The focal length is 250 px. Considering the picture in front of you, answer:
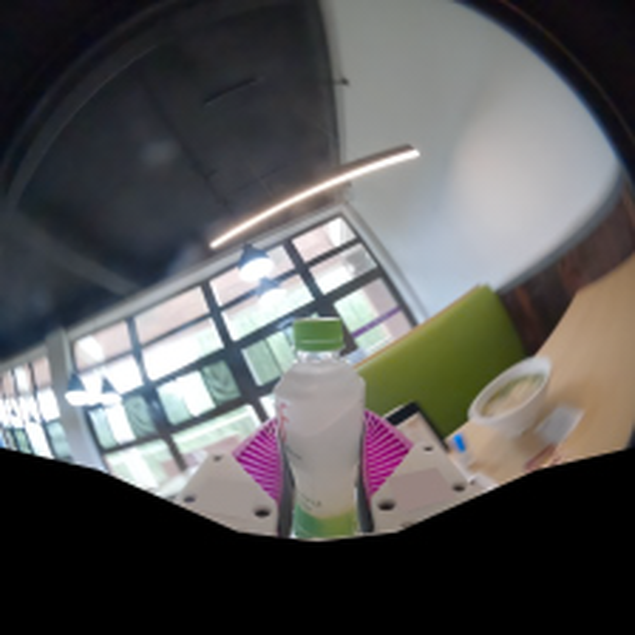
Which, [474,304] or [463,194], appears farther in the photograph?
[463,194]

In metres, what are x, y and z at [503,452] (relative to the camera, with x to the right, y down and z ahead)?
(0.342, 0.251, 0.301)

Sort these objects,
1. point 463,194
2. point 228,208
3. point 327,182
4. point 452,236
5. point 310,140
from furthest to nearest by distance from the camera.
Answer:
1. point 228,208
2. point 310,140
3. point 452,236
4. point 463,194
5. point 327,182

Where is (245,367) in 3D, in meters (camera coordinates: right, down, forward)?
(-0.938, 0.653, 3.070)

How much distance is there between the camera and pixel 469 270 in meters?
1.741

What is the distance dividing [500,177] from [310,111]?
2104 mm

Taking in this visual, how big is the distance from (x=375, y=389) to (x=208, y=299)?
2.891 metres

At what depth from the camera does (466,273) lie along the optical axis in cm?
179.4

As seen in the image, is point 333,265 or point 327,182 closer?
point 327,182

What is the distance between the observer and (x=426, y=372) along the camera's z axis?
108.6cm

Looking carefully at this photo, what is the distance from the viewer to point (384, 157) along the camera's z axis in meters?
1.058

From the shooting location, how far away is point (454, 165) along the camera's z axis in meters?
1.224

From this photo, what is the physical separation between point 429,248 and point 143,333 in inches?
149.39

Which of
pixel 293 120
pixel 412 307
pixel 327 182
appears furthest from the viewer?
pixel 412 307

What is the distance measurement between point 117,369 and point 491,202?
176.95 inches

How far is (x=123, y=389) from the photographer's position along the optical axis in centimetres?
255.5

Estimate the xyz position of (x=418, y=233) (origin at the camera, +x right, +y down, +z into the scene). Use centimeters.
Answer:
(97.9, -80.7, 219.4)

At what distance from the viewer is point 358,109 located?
64.05 inches

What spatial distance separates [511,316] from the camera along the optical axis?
1.072 meters

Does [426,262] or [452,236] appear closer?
[452,236]

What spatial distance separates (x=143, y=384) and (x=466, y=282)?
3.967m

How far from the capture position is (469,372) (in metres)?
1.051

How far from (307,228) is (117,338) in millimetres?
3359
